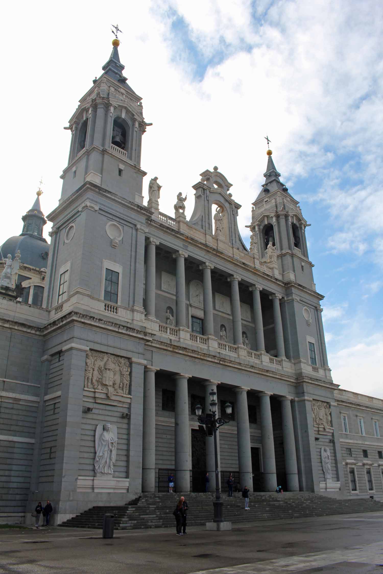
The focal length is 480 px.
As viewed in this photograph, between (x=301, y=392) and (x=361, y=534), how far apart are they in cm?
2207

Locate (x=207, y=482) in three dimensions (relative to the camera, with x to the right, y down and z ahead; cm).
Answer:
(95, 1168, 2889)

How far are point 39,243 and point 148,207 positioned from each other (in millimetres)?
31985

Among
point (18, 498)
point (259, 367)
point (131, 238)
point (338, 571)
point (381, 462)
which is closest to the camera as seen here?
point (338, 571)

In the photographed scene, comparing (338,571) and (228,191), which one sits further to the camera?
(228,191)

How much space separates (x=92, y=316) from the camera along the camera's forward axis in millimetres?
24672

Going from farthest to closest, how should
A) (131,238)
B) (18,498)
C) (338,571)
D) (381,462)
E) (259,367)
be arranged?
(381,462) > (259,367) > (131,238) > (18,498) > (338,571)

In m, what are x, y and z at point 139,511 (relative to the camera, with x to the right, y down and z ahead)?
(-2.26, 9.77, 21.08)

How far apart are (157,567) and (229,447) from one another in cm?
2563

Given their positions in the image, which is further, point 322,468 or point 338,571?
point 322,468

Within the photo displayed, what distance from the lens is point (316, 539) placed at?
14617mm

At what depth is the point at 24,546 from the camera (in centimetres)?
1327

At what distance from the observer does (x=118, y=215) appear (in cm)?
2911

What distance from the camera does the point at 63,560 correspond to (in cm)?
1073

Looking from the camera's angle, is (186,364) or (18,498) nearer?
(18,498)

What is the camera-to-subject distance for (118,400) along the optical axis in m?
24.8

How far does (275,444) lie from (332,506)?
7613mm

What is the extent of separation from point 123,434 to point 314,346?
2201cm

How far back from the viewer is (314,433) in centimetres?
3734

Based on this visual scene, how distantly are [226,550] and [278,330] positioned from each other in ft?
90.7

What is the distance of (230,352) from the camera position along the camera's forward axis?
3366 centimetres

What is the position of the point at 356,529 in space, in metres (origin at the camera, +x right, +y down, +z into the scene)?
(6.21, 9.14, 18.28)

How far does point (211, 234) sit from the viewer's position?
36.7 m
